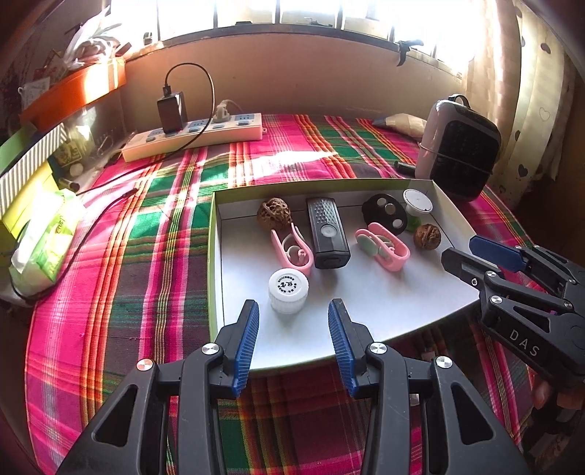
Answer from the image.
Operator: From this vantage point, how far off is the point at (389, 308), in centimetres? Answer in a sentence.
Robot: The distance between the lens and the point at (389, 308) is 15.9 cm.
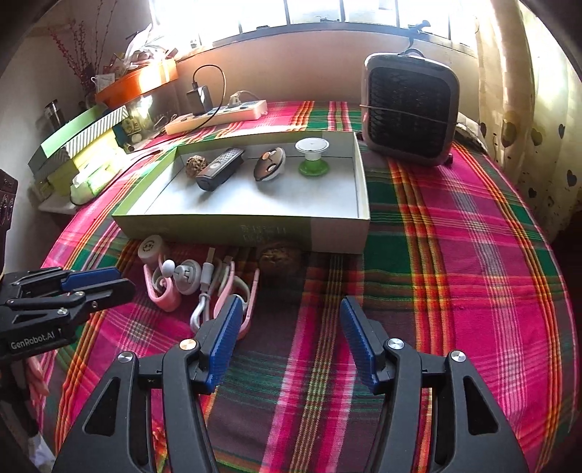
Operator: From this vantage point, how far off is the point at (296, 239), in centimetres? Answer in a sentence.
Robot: The distance between the lens and the point at (296, 239) is 15.6 cm.
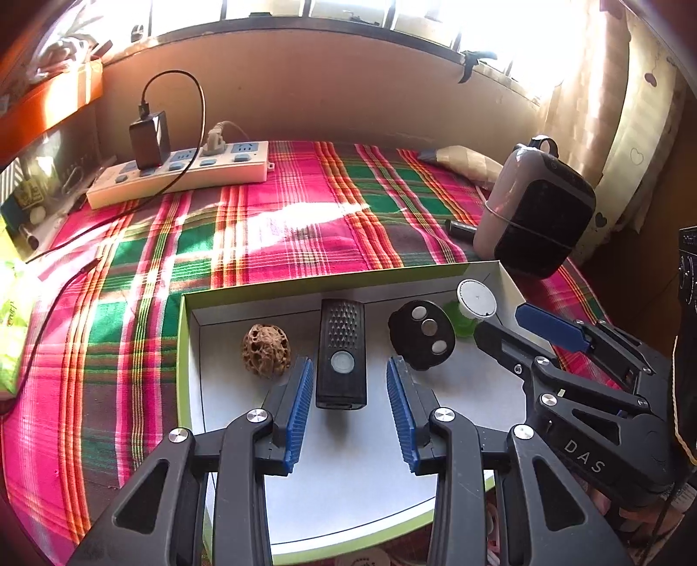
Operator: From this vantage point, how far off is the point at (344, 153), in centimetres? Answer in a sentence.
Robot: The distance between the lens and the point at (344, 153) is 36.6 cm.
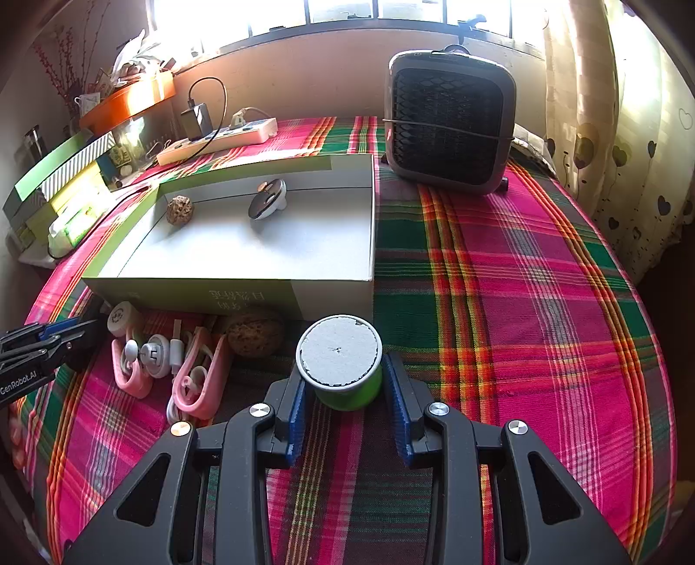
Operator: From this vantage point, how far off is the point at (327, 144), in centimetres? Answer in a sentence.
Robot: The distance between the lens and the point at (327, 144) is 33.4 cm.
